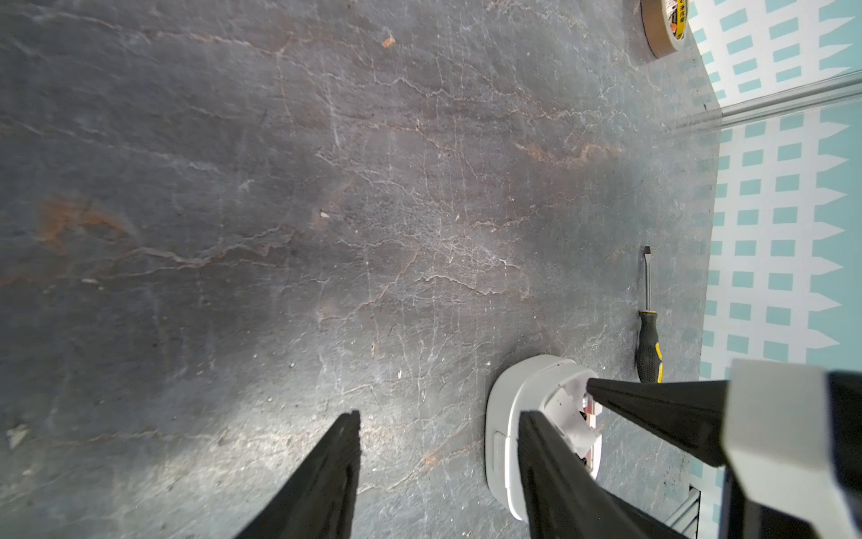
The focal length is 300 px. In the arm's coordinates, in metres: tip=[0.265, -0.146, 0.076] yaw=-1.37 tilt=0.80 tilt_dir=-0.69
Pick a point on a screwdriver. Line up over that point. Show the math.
Screwdriver: pixel (648, 356)
Spot straight below the gripper: (352, 374)
Offset right in the image ≈ 0.354 m
Offset up in the image ≈ -0.053 m (measured in the arm's xy plane; from this camera angle, the point appears above the landing spot)
Image right, in the arm's axes = (cos(yaw), sin(yaw)) = (cos(-1.37), sin(-1.37)) = (0.199, -0.980)
Image up, in the arm's axes = (-sin(yaw), cos(yaw)) = (0.980, 0.199)
Move = offset right · image right + offset up · image up = 0.354 · (0.199, -0.980) + (-0.053) · (0.980, 0.199) = (0.019, -0.357) m
Target = tip + move = (0.265, -0.146) + (0.019, -0.357) = (0.284, -0.503) m
Distance to move = √(0.019² + (-0.357)²) = 0.358 m
Lined up before the move (within 0.02 m)? 0.358 ≥ 0.02, so no
